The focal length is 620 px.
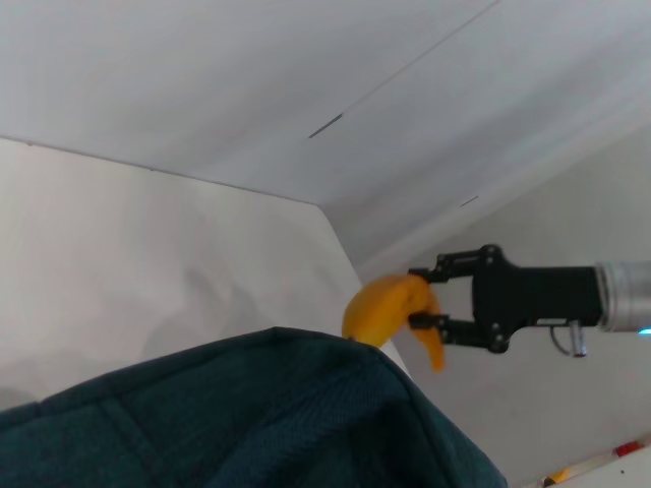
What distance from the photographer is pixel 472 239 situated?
1523mm

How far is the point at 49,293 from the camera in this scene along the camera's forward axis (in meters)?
0.391

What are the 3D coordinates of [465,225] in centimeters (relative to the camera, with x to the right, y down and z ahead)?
(35.4, -5.3, 150.3)

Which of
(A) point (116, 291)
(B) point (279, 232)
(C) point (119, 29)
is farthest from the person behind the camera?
(B) point (279, 232)

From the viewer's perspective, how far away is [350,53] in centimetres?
53.4

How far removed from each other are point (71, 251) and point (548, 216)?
126.1 cm

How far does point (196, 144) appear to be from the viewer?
0.556m

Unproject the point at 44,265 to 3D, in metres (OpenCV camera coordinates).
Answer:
(-0.176, 0.012, 0.399)

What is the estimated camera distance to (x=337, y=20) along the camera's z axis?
478 mm

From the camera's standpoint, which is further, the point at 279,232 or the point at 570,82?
the point at 570,82

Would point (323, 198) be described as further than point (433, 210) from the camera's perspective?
No

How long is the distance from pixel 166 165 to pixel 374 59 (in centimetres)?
21.2

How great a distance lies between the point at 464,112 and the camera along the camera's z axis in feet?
2.630

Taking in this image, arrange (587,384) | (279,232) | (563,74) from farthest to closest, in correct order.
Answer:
(587,384), (563,74), (279,232)

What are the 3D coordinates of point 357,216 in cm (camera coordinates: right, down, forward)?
(6.3, -5.1, 101.7)

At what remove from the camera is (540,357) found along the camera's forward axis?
4.882ft

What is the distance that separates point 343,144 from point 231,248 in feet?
0.641

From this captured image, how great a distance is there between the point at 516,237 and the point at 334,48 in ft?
3.576

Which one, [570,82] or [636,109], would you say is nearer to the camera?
[570,82]

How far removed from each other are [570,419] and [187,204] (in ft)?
4.022

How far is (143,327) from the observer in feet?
1.477

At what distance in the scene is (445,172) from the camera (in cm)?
101.7

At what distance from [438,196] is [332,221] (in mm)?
261
